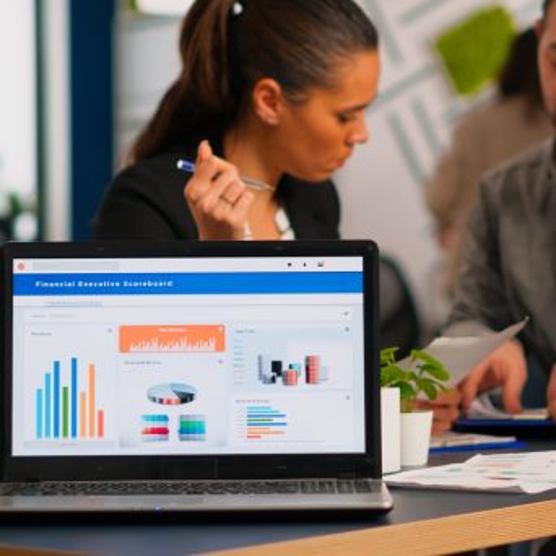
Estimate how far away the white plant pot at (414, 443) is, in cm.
333.6
